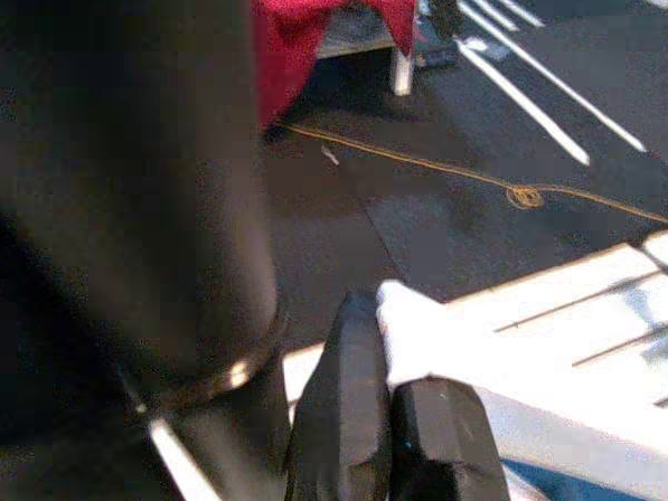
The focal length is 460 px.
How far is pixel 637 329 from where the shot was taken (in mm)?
967

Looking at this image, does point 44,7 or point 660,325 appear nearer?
point 44,7

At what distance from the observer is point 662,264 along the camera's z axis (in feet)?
3.555

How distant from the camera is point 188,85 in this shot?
8.5 cm

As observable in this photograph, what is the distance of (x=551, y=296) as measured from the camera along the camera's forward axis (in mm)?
1002

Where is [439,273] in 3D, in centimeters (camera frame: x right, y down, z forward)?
(23.8, 5.1, 101.0)

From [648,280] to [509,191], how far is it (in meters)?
0.380

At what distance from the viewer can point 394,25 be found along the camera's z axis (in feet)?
3.578

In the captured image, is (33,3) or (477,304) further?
(477,304)

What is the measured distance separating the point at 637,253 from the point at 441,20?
736mm

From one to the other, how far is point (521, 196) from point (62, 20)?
1.228m

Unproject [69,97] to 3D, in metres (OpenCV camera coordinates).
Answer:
(-0.046, -0.027, 0.081)

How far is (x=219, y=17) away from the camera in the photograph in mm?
88

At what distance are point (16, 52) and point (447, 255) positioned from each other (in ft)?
3.340

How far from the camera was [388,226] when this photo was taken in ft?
3.570

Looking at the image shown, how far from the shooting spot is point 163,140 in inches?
3.50

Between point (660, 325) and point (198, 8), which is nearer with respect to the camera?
point (198, 8)
